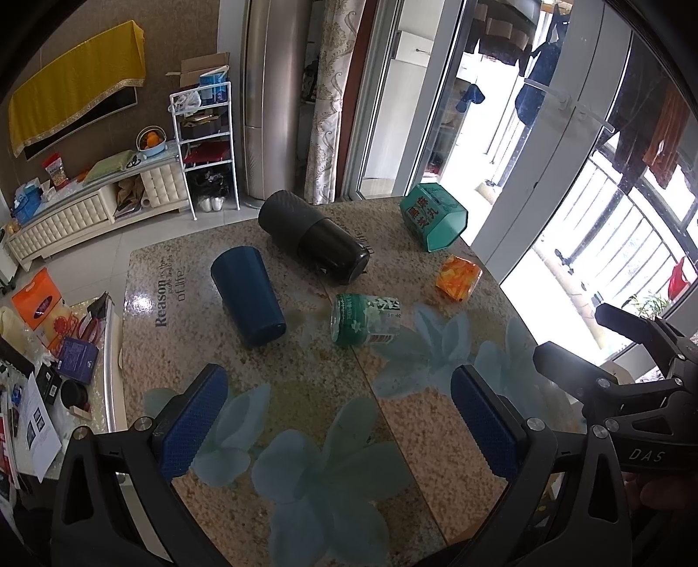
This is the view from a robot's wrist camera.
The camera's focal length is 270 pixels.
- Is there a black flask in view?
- yes
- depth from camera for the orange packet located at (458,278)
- ~0.375 m
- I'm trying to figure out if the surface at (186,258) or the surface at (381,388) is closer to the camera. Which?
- the surface at (381,388)
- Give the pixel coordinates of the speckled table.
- (392,436)
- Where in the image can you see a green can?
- (365,319)
